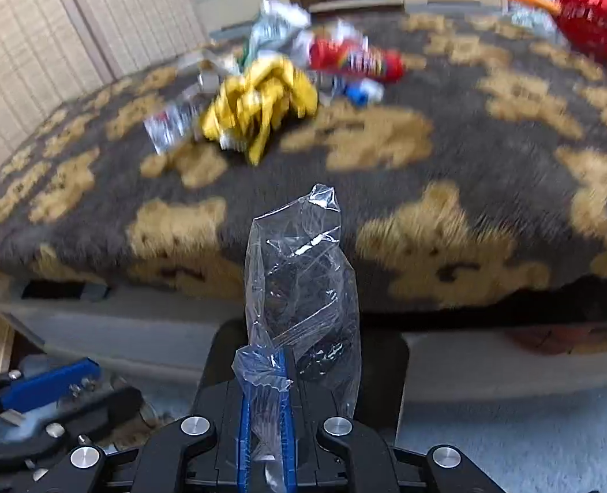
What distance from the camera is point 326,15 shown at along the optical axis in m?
1.442

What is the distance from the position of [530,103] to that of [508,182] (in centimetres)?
13.4

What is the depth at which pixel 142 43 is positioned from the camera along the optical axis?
2.827 feet

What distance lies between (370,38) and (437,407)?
1.776ft

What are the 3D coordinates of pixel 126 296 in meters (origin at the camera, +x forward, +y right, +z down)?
(0.423, -0.231, 0.064)

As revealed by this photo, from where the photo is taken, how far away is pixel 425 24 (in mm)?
465

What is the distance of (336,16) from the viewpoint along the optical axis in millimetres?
1443

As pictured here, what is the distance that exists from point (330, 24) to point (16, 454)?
0.666 metres

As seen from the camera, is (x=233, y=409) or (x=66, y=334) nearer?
(x=233, y=409)

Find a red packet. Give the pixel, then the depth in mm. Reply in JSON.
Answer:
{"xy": [354, 59], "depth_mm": 292}

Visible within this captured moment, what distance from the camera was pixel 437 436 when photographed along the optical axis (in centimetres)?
44.2

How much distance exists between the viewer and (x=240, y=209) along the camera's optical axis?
229mm

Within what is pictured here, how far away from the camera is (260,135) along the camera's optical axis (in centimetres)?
25.7

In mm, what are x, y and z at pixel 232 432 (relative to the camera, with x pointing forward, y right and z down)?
(74, -16, 44)

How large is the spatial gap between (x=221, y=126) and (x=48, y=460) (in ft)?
0.776

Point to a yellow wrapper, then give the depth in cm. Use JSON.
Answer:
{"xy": [262, 105], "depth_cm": 24.8}

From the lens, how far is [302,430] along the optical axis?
0.076 meters

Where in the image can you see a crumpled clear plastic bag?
(302, 284)

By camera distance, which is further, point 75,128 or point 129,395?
point 75,128

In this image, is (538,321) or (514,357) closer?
(538,321)
